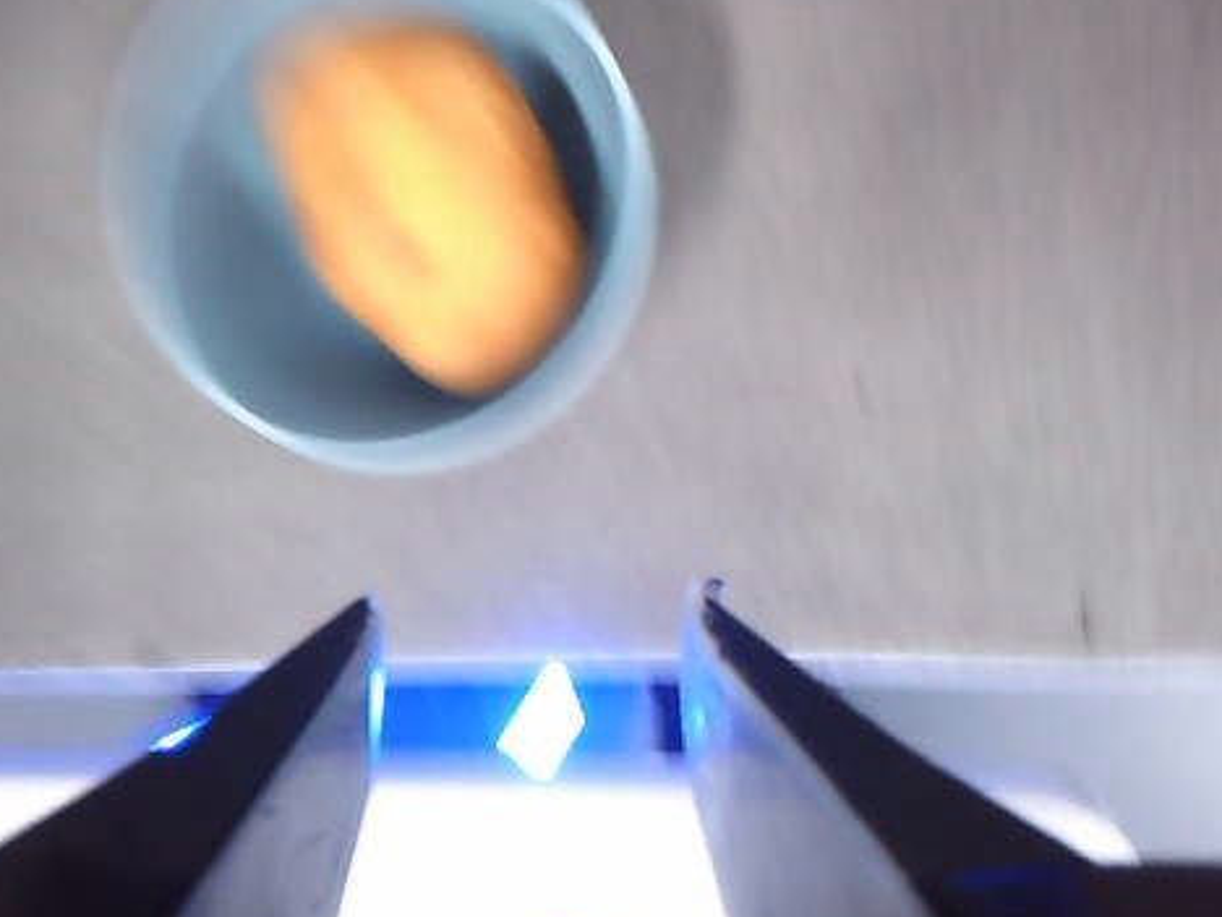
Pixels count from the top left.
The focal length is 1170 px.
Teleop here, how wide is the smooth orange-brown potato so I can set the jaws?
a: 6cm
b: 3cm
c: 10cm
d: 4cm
a: 6cm
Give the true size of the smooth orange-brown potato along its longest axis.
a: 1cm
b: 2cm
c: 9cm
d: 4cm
c: 9cm
